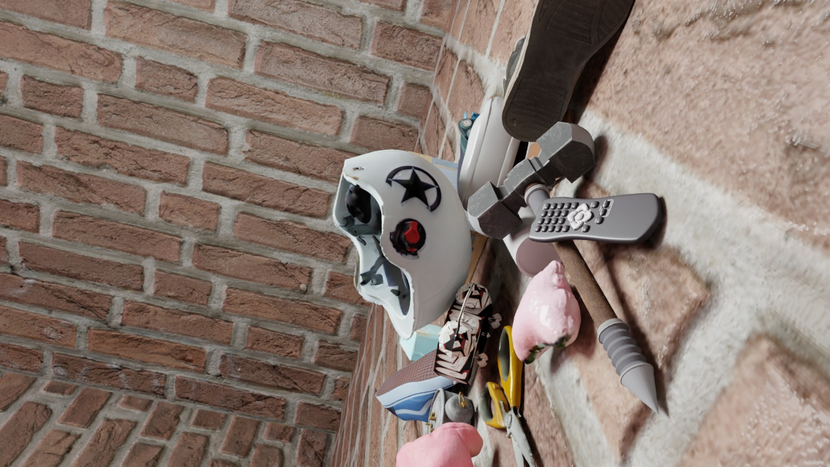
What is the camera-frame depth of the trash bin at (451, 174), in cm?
110.1
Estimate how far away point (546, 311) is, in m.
0.55
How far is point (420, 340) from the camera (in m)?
1.06
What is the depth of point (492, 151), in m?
0.89
